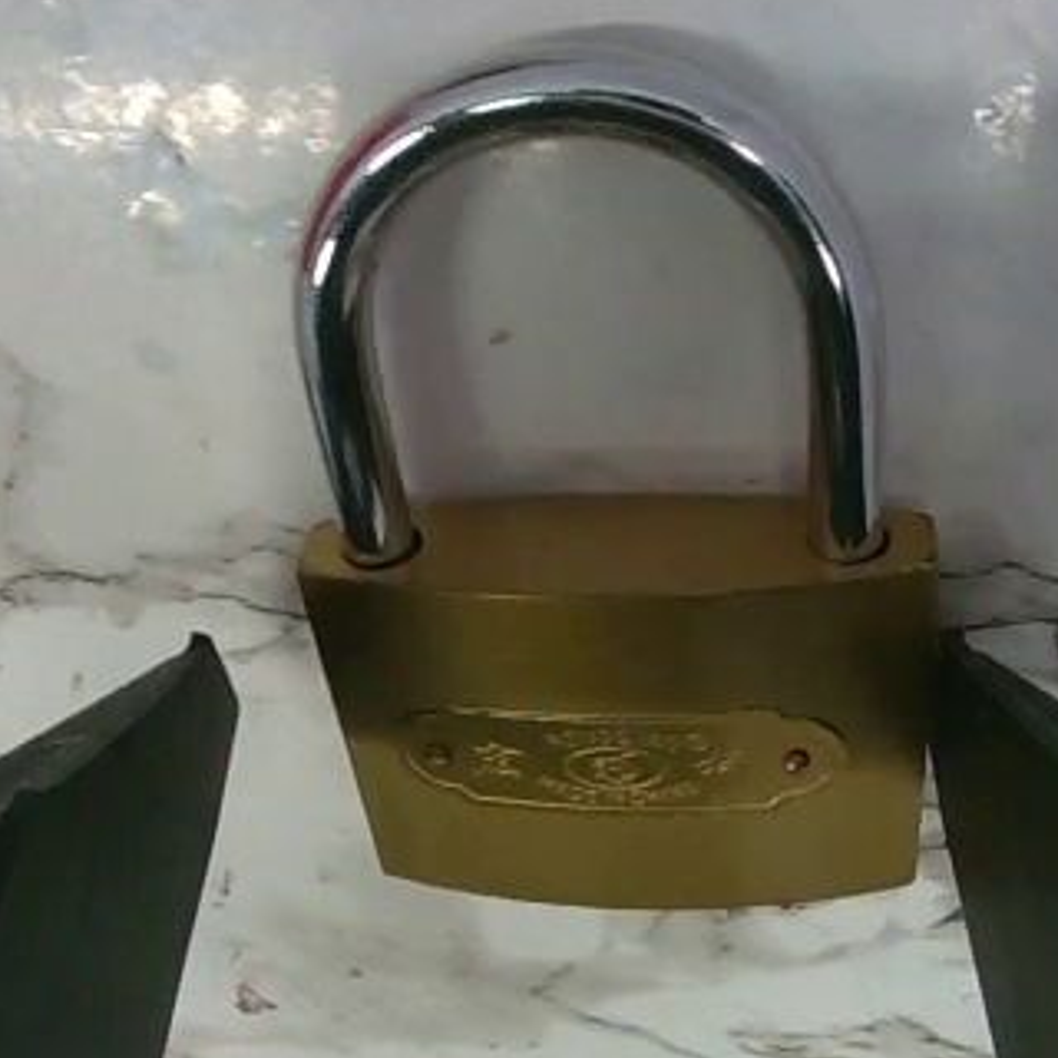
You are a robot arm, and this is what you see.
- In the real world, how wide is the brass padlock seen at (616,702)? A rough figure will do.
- Approximately 0.05 metres.
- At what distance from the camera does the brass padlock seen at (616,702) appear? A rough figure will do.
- It's 0.14 metres away.
